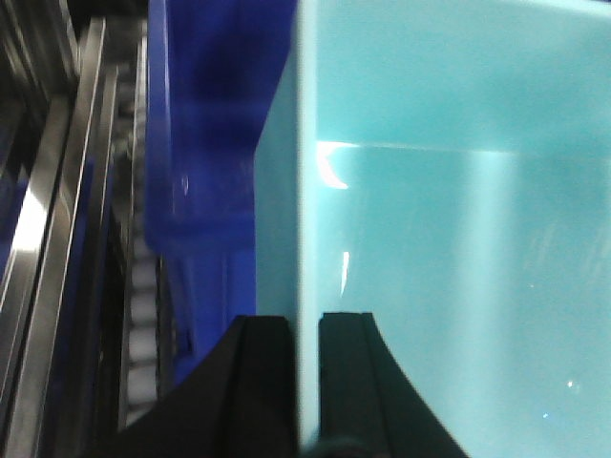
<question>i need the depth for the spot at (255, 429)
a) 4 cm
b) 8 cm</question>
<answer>b)</answer>
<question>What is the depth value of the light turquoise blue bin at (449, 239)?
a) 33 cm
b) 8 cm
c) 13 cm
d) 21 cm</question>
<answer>d)</answer>
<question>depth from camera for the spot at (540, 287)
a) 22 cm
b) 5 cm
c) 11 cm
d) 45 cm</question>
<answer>a)</answer>
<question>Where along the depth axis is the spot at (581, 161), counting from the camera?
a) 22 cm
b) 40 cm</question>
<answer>a)</answer>
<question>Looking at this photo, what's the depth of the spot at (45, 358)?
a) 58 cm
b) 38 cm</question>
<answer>b)</answer>
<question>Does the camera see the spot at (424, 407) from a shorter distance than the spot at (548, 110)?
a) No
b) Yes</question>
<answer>b)</answer>
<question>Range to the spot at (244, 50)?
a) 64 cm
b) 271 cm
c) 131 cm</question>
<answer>a)</answer>
